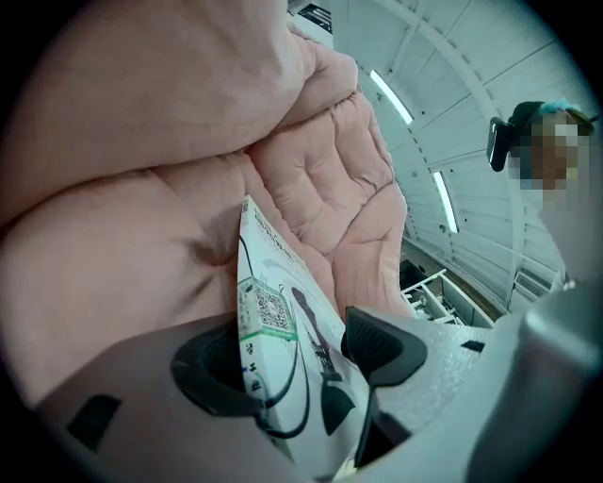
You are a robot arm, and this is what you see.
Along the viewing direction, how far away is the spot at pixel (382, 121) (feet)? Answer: roughly 9.4 ft
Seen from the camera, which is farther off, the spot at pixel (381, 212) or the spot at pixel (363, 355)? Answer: the spot at pixel (381, 212)
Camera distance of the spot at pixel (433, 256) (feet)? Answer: roughly 10.3 ft
